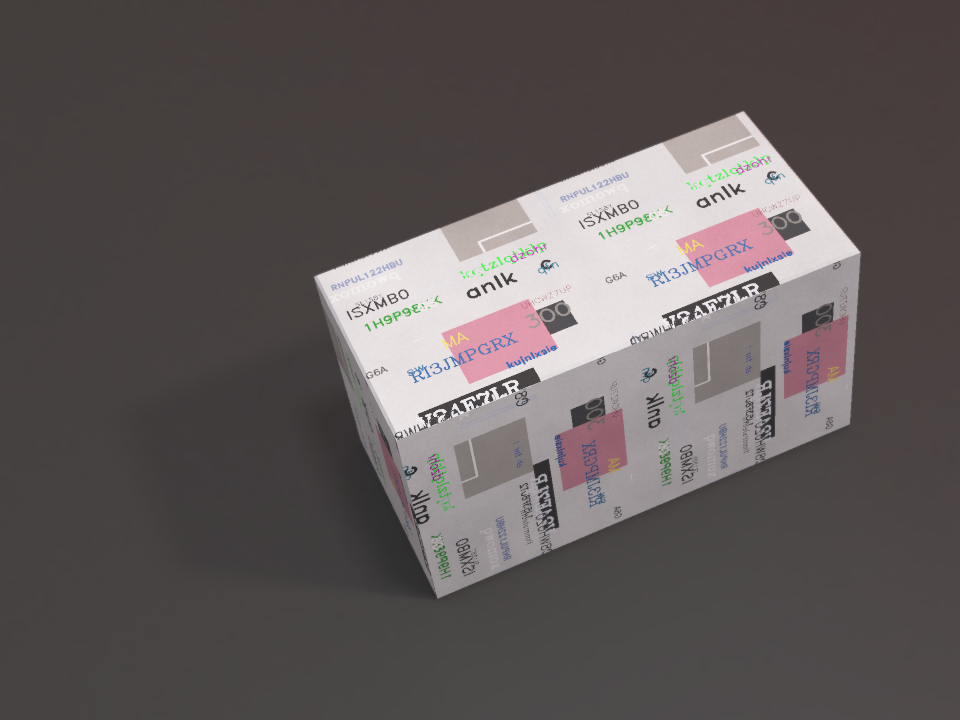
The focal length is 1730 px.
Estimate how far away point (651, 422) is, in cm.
45.8
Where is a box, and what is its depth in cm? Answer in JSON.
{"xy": [596, 348], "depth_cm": 43.2}
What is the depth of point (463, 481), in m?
0.443
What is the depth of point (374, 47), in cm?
63.5
